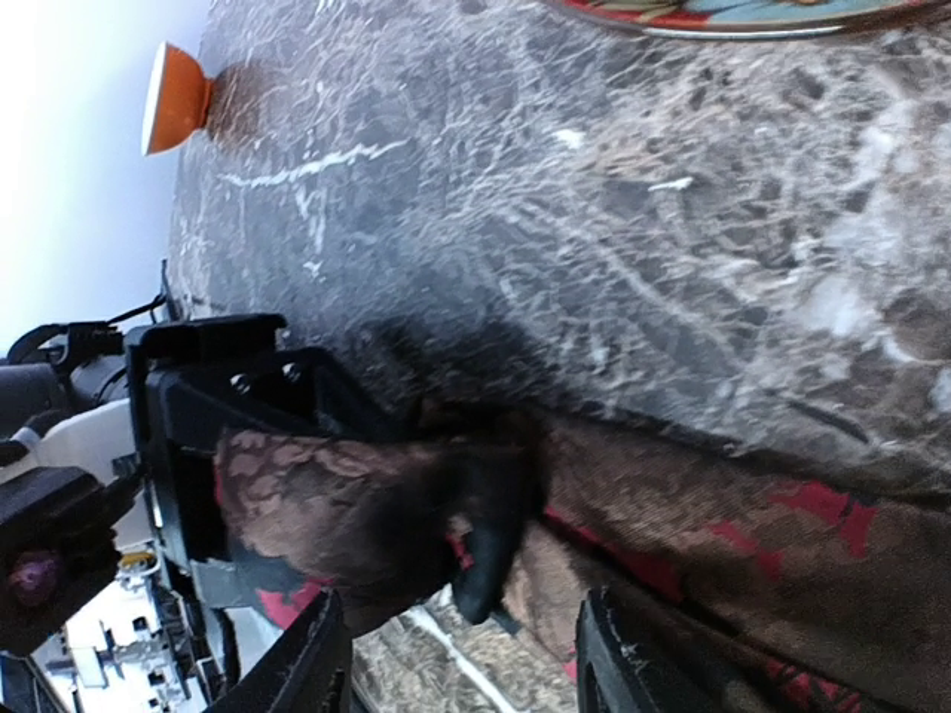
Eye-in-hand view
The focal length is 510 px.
The lateral offset of the brown fabric at <810, 587> from the gripper fingertips is six centimetres to the right.
Relative to the camera, the brown fabric at <810, 587> sits at a depth of seven centimetres.
